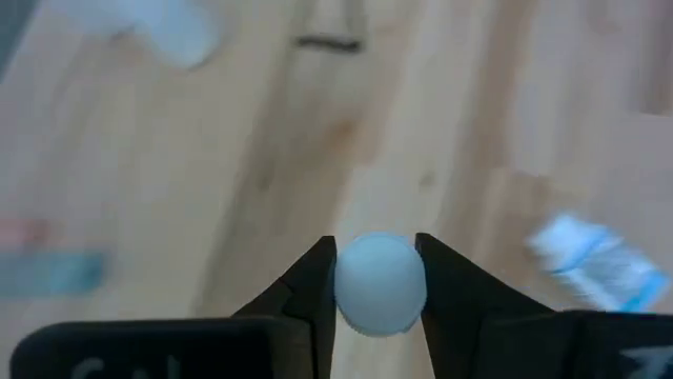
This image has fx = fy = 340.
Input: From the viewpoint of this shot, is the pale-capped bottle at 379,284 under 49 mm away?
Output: no
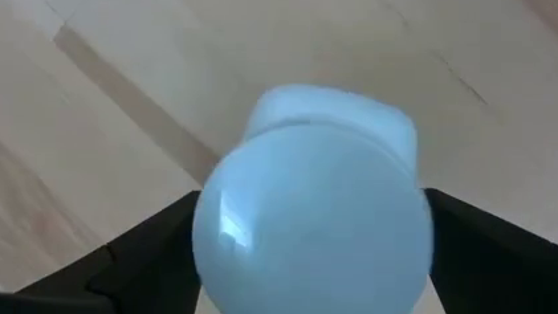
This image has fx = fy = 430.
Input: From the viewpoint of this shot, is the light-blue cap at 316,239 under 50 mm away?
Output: no
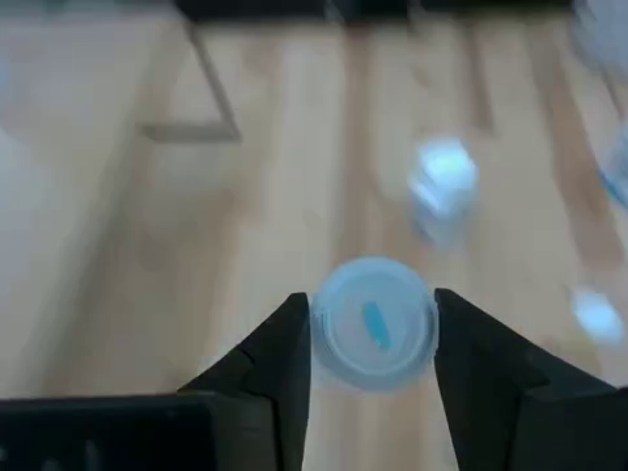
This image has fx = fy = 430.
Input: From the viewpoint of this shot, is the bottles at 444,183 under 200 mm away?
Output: no
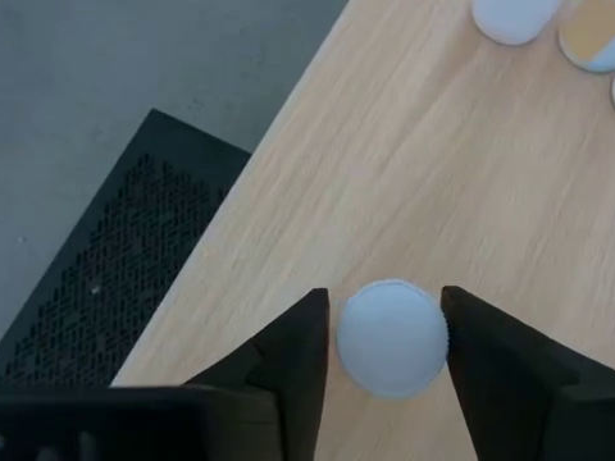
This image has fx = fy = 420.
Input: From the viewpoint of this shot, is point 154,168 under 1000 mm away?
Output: yes
